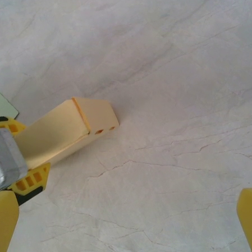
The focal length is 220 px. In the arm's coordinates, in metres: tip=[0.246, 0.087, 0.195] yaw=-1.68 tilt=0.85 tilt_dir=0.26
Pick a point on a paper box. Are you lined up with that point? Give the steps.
Paper box: pixel (89, 120)
Where the gripper would land if it went straight down: (187, 193)
Gap right in the image ≈ -0.080 m
Gap up in the image ≈ 0.074 m
Image right, in the arm's axes = (cos(yaw), sin(yaw)) = (cos(-1.68), sin(-1.68)) = (-0.109, -0.994)
Image up, in the arm's axes = (-sin(yaw), cos(yaw)) = (0.994, -0.109)
Move = gap right * image right + gap up * image up = -0.080 * (-0.109, -0.994) + 0.074 * (0.994, -0.109) = (0.082, 0.071) m
Goal = tip + move = (0.246, 0.087) + (0.082, 0.071) = (0.328, 0.158) m
Length of the move = sqrt(0.082^2 + 0.071^2) = 0.108 m
Lined up (within 0.02 m)? 0.108 >= 0.02, so no
